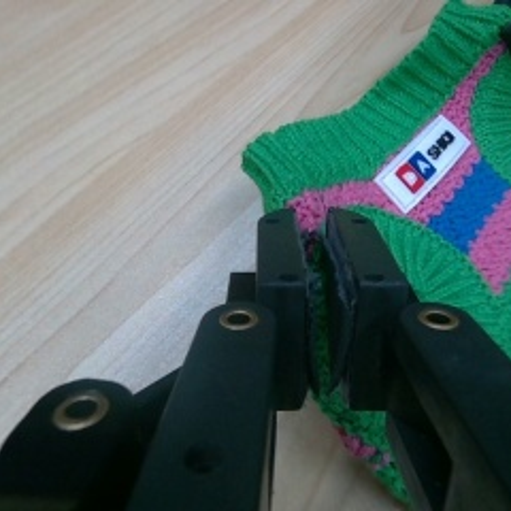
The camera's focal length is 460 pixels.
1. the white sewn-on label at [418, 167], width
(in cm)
1.5 centimetres
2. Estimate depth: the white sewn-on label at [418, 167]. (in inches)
5.6 inches
